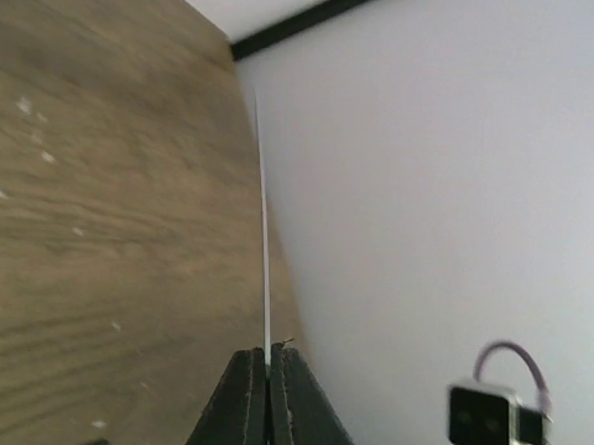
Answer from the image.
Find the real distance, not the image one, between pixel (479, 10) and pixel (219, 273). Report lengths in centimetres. 59.5 cm
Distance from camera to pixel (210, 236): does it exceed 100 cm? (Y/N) N
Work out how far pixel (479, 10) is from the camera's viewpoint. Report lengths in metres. 0.786 m
